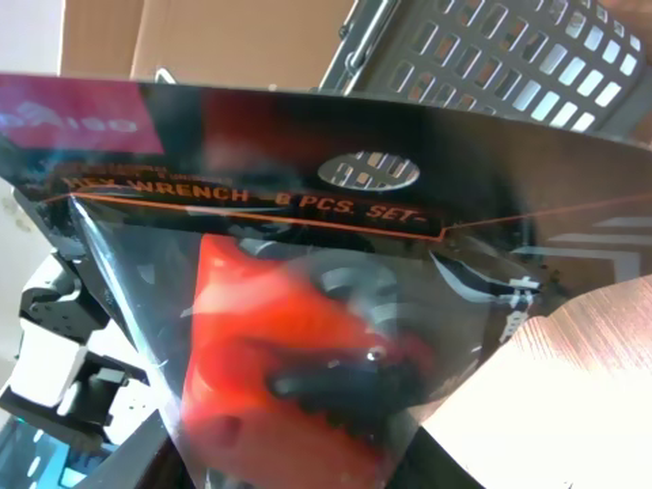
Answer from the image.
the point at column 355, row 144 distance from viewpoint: 62 mm
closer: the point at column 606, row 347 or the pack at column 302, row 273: The pack at column 302, row 273
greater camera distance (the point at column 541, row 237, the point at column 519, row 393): The point at column 519, row 393
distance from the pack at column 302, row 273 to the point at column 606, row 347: 395 mm
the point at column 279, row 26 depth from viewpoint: 787 mm
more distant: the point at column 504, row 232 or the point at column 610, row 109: The point at column 610, row 109
